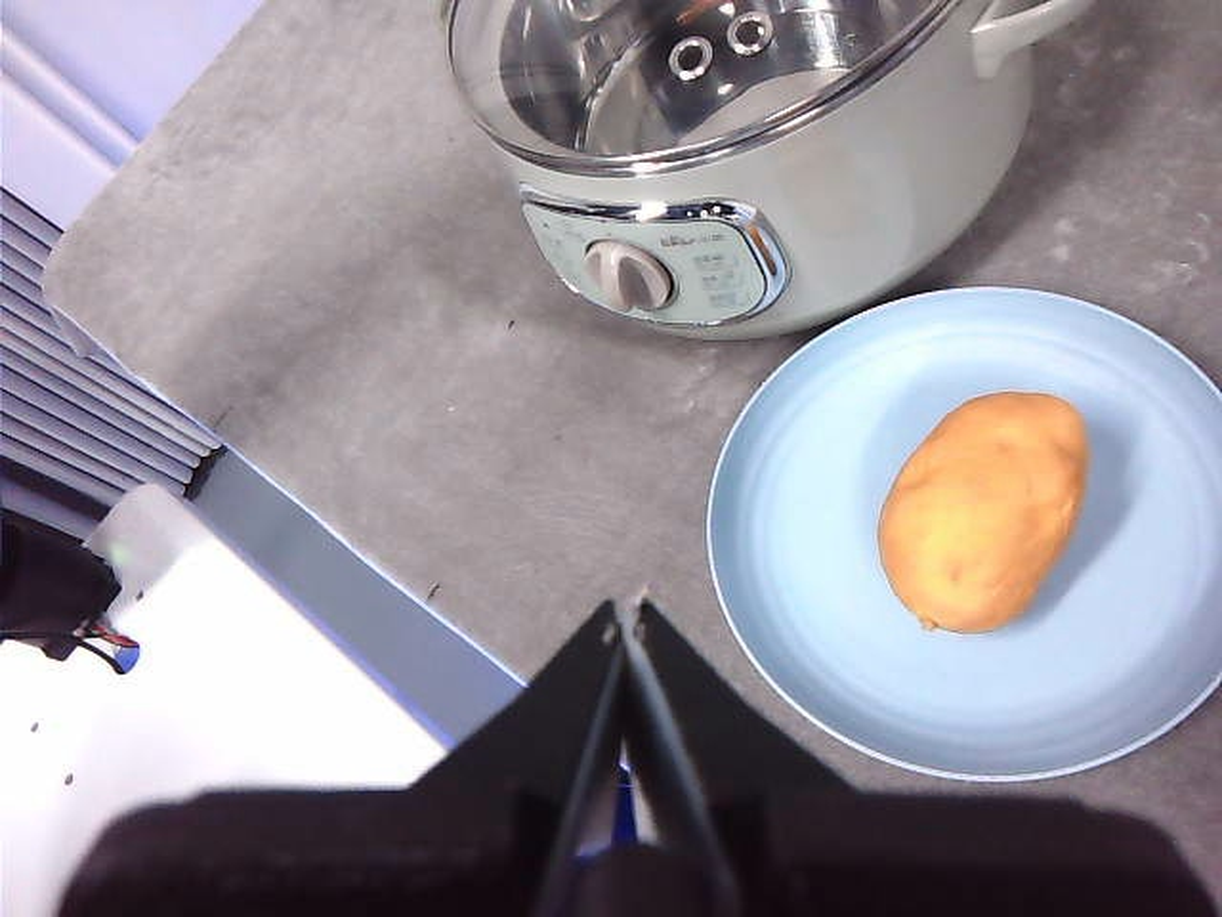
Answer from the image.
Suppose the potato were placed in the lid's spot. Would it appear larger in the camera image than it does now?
no
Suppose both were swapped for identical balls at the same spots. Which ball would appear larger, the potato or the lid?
the potato
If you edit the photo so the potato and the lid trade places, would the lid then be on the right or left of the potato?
right
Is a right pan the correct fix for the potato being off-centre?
yes
